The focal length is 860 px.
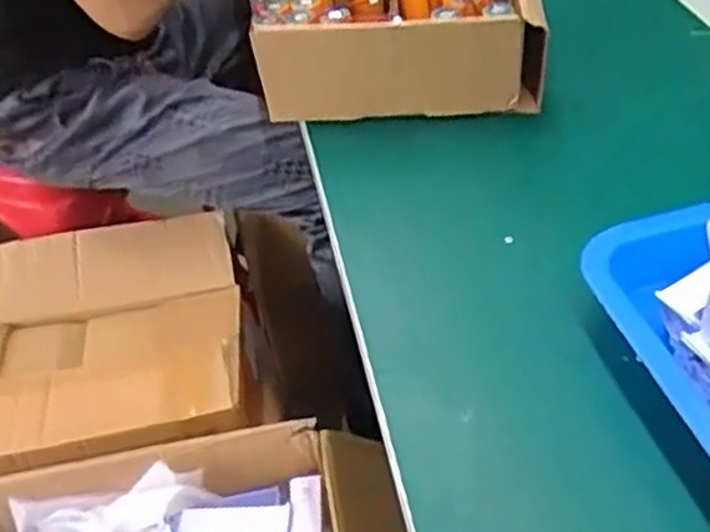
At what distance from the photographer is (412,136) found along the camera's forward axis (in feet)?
2.106

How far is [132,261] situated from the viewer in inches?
45.88

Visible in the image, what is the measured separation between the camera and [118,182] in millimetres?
1157

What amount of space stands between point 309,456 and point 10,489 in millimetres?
280

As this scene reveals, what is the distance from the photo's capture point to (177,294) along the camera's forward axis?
1.138 meters

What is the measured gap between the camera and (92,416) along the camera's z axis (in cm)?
101.9

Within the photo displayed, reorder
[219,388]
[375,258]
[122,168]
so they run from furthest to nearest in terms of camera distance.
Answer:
1. [122,168]
2. [219,388]
3. [375,258]

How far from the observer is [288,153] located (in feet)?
3.511

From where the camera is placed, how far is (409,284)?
717 millimetres

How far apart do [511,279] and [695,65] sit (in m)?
0.232

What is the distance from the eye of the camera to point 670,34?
717mm

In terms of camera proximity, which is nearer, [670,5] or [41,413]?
[670,5]

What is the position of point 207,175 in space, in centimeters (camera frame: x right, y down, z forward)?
(-18.4, -11.4, 110.5)

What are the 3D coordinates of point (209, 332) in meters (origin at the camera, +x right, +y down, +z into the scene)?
(-0.186, 0.086, 1.131)

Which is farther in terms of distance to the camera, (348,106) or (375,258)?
(375,258)

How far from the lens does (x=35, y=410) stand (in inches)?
40.26

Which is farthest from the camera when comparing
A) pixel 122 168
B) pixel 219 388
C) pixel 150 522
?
pixel 122 168

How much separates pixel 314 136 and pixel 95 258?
0.604 meters

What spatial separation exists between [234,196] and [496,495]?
552mm

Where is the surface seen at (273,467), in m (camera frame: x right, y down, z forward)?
(-0.080, 0.199, 0.856)

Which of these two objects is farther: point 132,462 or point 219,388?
point 219,388

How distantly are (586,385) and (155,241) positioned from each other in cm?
66.2

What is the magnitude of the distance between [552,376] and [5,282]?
753mm
